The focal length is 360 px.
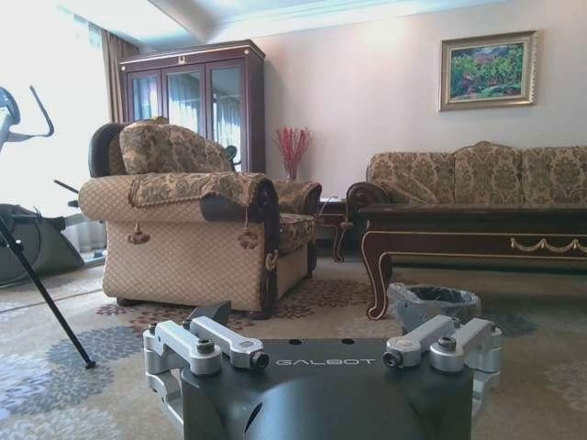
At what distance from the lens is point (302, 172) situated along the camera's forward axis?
12.341 feet

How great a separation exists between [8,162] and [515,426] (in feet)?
11.668

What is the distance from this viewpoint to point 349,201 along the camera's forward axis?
2.785 metres

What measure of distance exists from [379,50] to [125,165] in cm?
276.0

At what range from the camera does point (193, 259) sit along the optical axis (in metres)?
1.670

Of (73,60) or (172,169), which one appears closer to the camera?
(172,169)

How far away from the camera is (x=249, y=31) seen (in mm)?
3792

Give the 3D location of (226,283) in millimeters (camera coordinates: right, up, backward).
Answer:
(-306, -257, -1610)

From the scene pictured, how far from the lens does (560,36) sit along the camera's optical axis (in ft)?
9.991

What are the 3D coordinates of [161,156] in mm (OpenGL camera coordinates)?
(-654, 343, -1772)

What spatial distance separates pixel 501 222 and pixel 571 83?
2.526m

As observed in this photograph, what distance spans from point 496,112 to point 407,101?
0.786 metres

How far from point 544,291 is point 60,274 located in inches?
122.07

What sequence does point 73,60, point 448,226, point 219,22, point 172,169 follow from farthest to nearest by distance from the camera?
point 219,22 → point 73,60 → point 172,169 → point 448,226

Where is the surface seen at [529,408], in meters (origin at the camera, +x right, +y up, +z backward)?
(0.618, -0.480, -0.945)

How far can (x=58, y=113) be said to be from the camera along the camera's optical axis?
3.285 m

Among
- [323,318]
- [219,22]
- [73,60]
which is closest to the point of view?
[323,318]

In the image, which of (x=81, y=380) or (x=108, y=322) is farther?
(x=108, y=322)

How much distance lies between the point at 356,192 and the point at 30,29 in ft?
10.111

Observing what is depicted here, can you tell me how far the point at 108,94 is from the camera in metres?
3.779

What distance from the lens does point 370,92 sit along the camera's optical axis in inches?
138.33

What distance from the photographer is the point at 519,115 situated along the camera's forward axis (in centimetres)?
318.0

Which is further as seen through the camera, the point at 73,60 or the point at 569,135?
the point at 73,60
